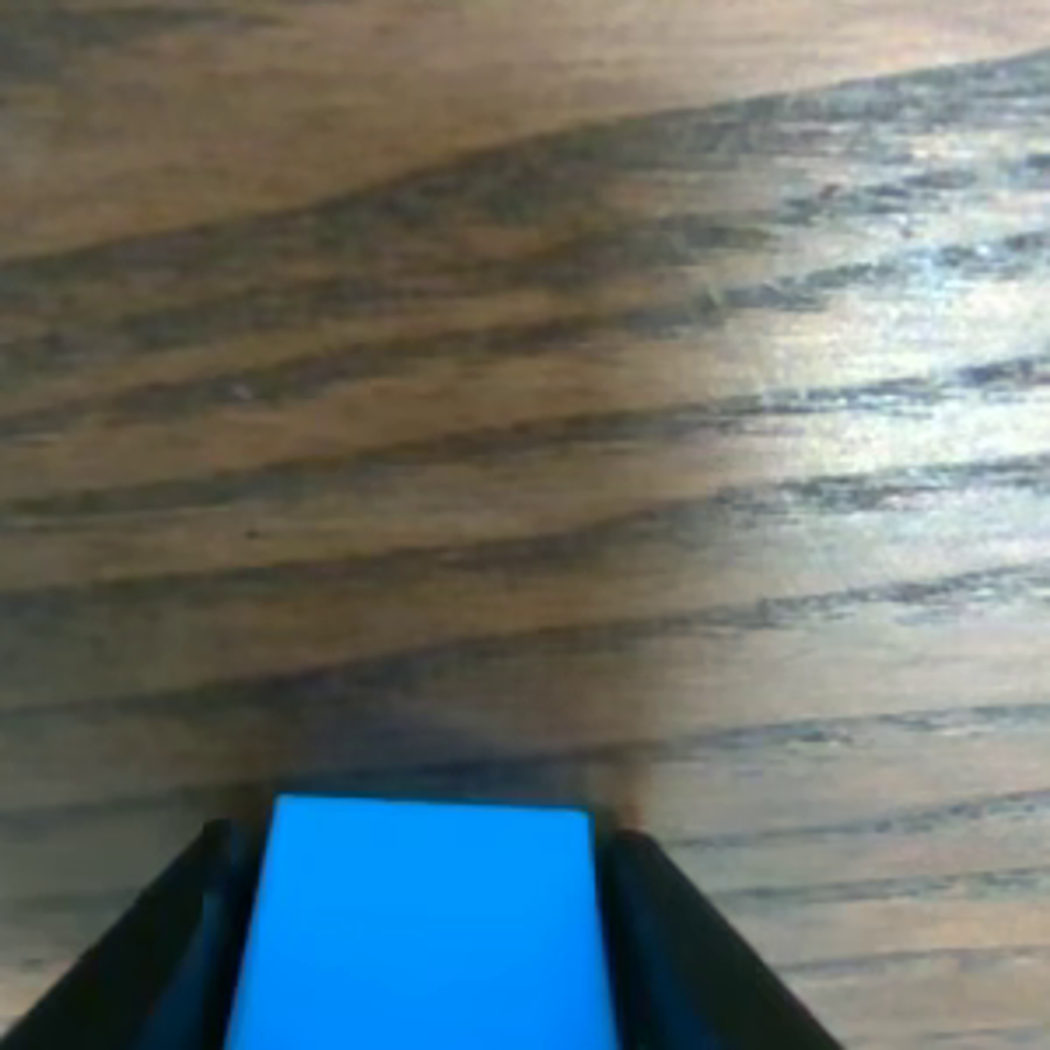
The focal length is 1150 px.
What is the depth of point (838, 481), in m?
0.080
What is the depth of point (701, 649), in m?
0.086
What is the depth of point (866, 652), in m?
0.086
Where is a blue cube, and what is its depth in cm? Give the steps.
Pixel: (421, 1044)
Edge pixels: (243, 976), (607, 976)
Span in pixels = 607 − 243 = 364 px
True span ≈ 2.5 cm
Distance from the camera = focal length × true span / span in pixels = 1150 × 2.5 / 364 = 7.9 cm
